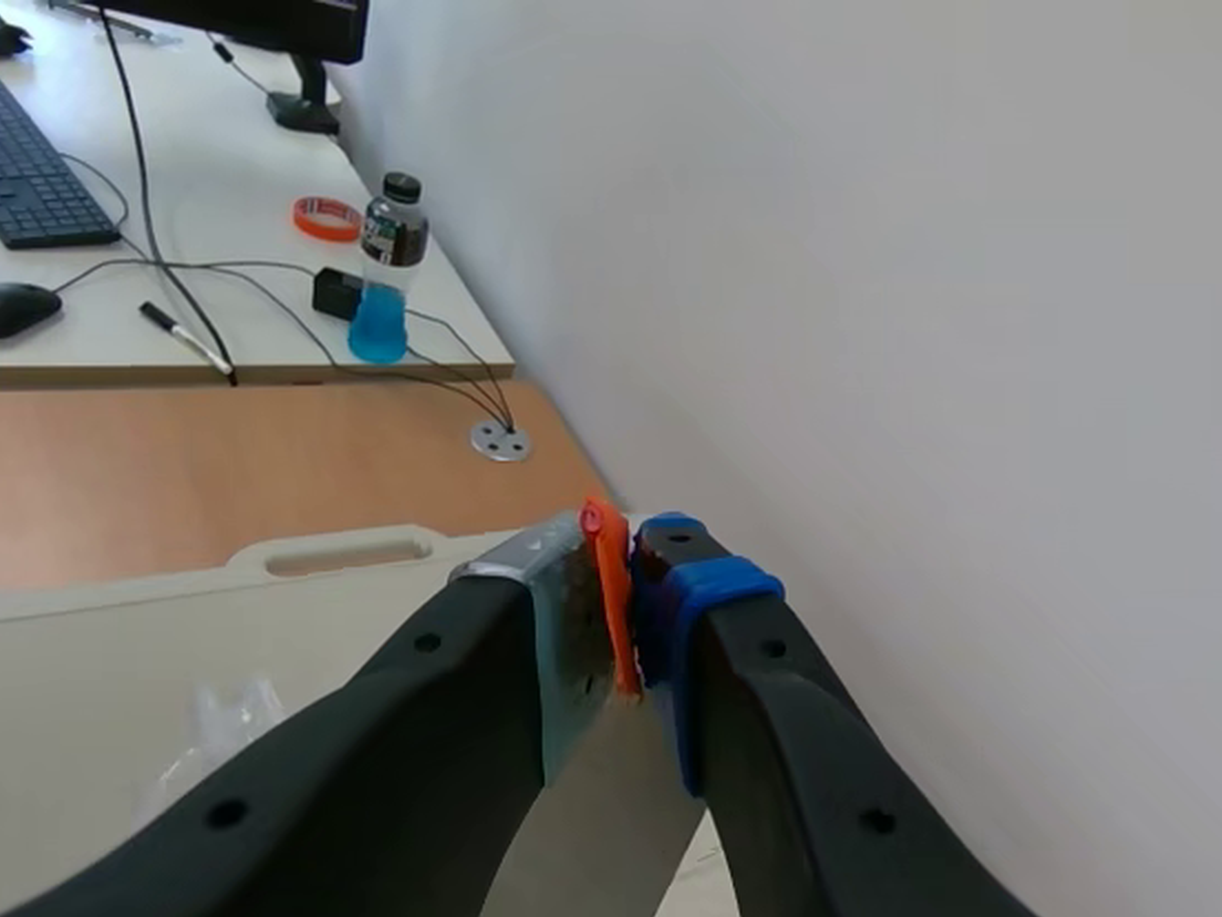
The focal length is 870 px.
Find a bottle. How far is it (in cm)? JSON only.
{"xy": [395, 222], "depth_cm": 92.7}
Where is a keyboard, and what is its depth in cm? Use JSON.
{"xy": [40, 204], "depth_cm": 99.1}
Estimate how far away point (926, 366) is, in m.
0.676
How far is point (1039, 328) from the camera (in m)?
0.600
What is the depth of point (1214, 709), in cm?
54.4
